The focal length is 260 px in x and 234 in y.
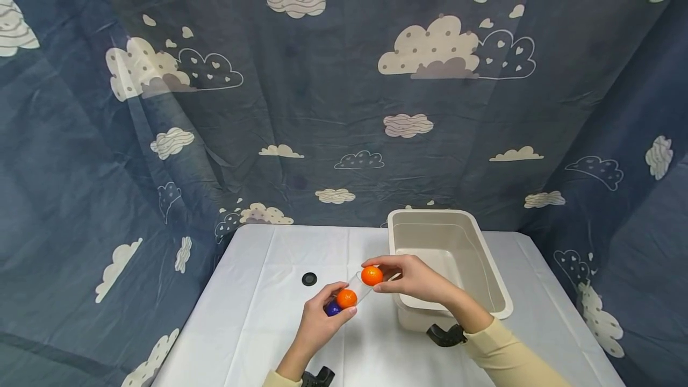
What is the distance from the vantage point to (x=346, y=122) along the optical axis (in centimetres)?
64.2

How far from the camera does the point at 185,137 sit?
2.198 feet

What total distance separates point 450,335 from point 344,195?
49.1 cm

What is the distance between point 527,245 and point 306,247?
2.245 ft

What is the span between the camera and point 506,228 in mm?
838

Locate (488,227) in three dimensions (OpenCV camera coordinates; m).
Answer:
(0.492, 0.121, 0.832)

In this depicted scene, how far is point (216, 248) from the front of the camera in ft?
2.821

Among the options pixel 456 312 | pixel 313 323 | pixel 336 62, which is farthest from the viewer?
pixel 336 62

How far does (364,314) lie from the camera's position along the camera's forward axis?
2.201 ft

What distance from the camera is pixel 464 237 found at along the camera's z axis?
27.56 inches

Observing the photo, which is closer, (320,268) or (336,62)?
(336,62)

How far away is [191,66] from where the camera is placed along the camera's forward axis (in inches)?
21.94

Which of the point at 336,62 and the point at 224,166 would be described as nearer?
the point at 336,62

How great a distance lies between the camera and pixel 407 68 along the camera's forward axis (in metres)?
0.553

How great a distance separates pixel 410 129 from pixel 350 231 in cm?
44.4

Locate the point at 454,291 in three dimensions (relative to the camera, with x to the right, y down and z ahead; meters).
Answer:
(0.193, 0.177, 0.422)

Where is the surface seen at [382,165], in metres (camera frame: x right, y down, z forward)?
(0.133, -0.087, 0.734)

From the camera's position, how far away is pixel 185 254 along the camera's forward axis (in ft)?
2.208

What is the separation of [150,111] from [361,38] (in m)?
0.487

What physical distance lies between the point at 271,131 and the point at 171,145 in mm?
246

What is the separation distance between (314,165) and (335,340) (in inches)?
19.60

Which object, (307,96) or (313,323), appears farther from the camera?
(307,96)

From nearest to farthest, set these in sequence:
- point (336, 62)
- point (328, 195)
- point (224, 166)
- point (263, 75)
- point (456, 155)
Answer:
point (336, 62) → point (263, 75) → point (456, 155) → point (224, 166) → point (328, 195)
